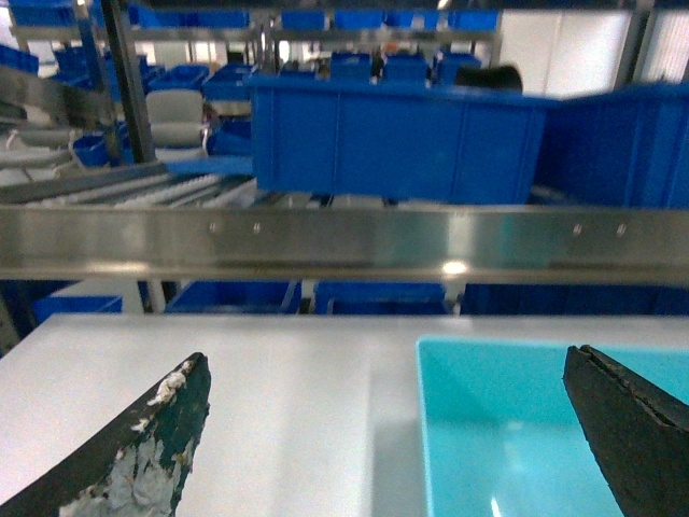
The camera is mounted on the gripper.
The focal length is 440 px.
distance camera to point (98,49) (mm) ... 1070
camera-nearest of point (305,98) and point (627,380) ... point (627,380)
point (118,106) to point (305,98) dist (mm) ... 903
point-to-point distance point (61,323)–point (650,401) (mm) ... 756
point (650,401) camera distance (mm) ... 79
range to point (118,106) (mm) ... 1271
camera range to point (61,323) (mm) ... 649
